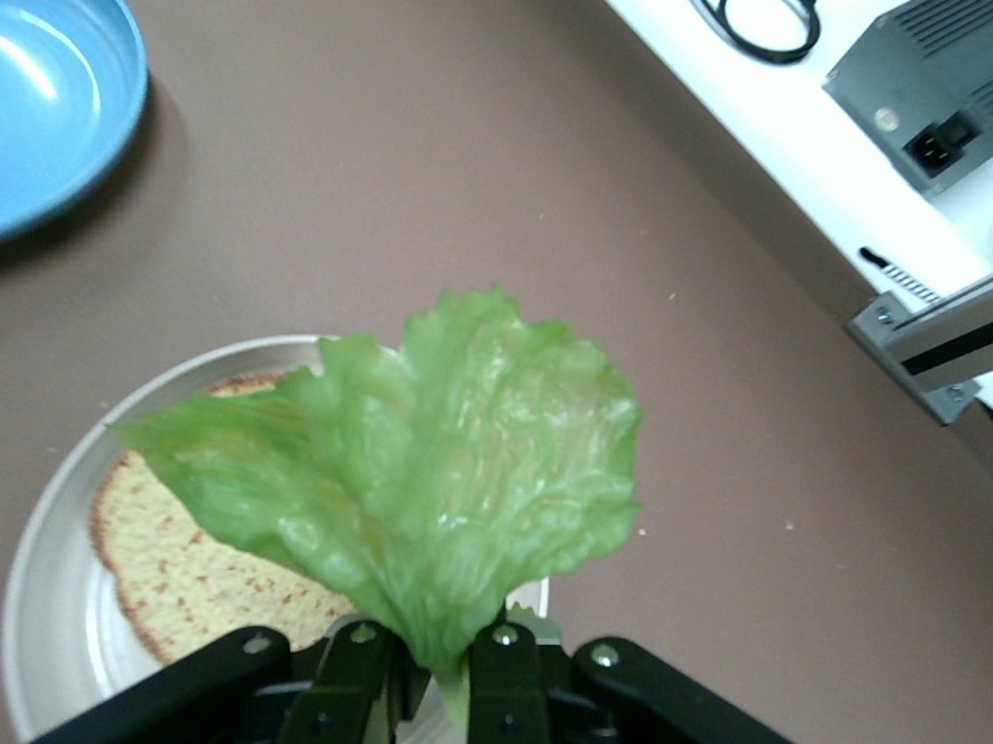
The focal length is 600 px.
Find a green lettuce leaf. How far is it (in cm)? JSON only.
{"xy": [439, 473], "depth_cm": 12.3}
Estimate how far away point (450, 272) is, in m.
0.329
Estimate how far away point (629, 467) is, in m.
0.130
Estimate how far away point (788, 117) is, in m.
0.432
